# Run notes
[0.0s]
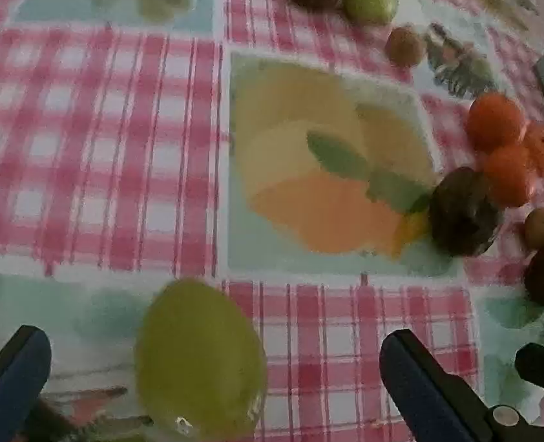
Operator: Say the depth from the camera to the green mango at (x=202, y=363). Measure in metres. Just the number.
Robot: 0.102
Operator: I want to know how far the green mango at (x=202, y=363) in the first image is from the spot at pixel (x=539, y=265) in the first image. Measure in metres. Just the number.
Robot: 0.188
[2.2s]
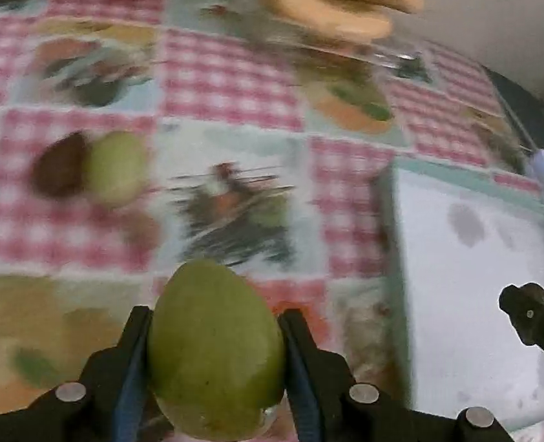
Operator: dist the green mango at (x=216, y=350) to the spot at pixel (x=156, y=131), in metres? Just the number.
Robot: 0.235
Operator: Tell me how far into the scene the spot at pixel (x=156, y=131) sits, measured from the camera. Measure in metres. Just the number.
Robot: 0.288
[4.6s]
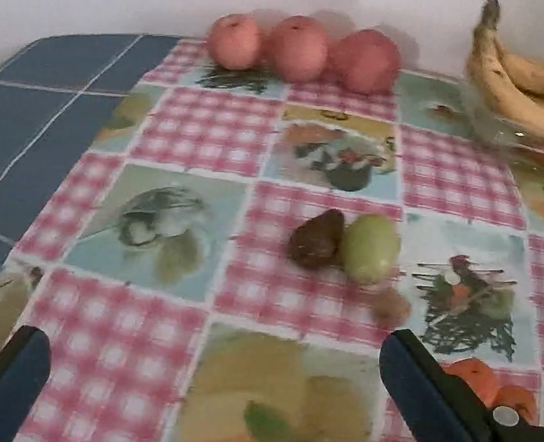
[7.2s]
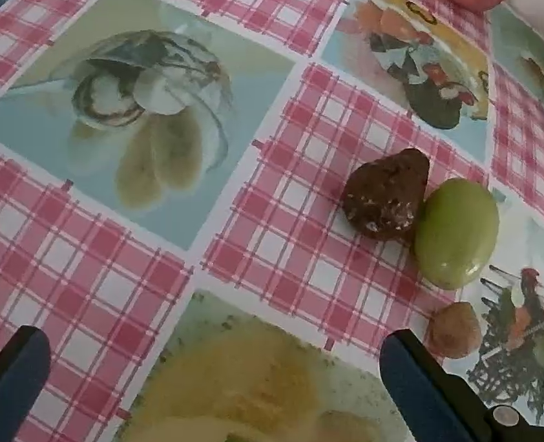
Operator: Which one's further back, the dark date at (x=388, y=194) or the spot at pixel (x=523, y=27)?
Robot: spot at pixel (x=523, y=27)
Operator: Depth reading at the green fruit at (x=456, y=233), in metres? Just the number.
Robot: 0.157
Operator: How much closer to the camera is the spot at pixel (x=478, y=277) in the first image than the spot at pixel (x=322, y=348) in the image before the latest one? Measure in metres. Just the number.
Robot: 0.059
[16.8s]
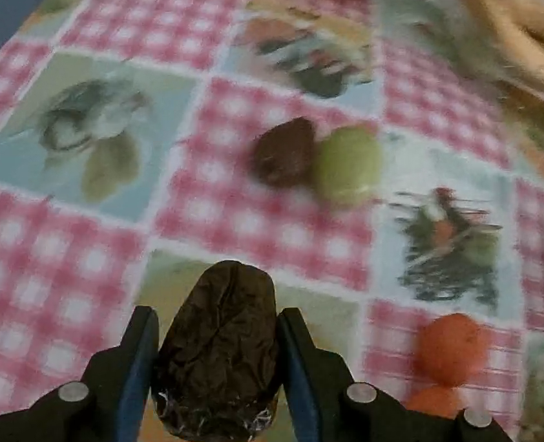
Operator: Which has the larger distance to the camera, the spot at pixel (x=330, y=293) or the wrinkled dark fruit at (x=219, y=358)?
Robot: spot at pixel (x=330, y=293)
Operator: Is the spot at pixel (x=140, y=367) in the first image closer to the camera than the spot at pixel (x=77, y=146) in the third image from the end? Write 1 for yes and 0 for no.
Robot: 1
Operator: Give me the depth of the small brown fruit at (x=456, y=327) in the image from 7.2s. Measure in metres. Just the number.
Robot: 0.160
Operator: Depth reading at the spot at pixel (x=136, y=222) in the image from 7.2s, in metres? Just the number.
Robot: 0.151
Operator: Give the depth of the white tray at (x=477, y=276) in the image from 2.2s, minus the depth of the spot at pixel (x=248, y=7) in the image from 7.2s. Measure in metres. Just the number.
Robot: 0.143
